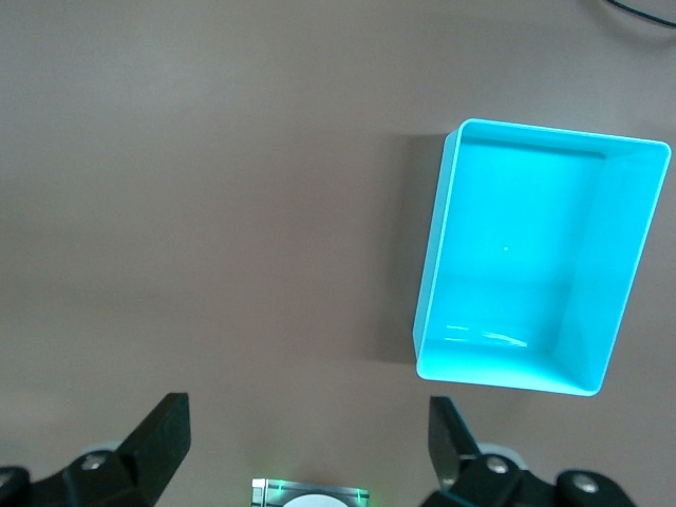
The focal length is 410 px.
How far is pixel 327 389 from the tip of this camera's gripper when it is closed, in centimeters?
49.9

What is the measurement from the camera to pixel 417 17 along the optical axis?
510 millimetres

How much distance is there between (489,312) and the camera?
0.607 m

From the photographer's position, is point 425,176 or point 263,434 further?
point 263,434

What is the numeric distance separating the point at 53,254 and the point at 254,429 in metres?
0.403

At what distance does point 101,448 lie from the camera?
0.671 metres

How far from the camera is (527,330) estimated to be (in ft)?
2.012

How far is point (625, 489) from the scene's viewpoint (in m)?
0.680

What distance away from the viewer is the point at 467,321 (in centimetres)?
61.1

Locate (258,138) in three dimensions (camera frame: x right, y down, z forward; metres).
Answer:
(-0.110, -0.156, 0.548)

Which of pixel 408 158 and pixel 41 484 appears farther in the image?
pixel 408 158

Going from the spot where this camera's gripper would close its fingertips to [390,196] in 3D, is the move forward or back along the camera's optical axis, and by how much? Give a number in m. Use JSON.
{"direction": "forward", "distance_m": 0.402}

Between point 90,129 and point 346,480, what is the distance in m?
0.663

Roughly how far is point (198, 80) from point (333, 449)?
1.934 ft

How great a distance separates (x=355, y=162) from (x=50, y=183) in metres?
0.426

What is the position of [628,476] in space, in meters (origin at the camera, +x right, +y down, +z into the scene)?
(0.480, 0.369, 0.674)

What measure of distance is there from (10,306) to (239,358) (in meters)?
0.352

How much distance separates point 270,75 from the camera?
0.528 meters

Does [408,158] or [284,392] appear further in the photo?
[284,392]

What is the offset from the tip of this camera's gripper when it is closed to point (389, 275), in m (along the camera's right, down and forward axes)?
(0.081, -0.031, 0.429)

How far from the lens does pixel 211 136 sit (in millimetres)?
548

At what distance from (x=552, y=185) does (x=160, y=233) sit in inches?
21.83

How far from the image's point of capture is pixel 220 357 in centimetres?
62.8

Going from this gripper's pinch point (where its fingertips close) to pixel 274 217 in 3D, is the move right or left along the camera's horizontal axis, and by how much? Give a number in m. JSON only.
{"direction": "left", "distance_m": 0.082}

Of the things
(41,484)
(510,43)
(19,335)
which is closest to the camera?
(41,484)

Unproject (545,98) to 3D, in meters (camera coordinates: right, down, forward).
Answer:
(0.269, -0.205, 0.532)

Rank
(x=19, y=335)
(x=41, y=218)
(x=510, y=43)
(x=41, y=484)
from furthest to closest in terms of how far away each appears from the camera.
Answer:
(x=19, y=335) > (x=41, y=218) > (x=510, y=43) > (x=41, y=484)
